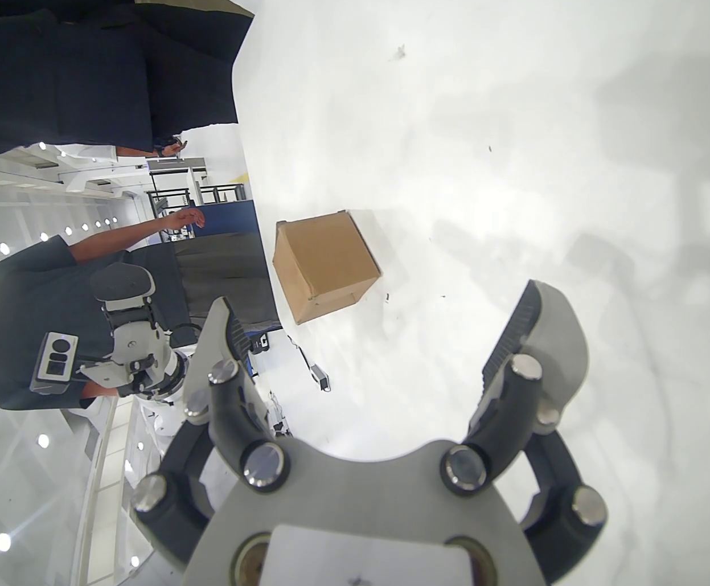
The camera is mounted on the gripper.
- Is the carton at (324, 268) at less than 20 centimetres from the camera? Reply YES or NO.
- NO.
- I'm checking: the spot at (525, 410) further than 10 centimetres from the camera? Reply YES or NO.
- NO.
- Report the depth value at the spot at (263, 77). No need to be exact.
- About 40 centimetres.
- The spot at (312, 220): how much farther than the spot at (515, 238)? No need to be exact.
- About 12 centimetres.
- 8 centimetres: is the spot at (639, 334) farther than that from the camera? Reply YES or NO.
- YES.
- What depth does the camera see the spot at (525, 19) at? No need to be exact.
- About 12 centimetres.
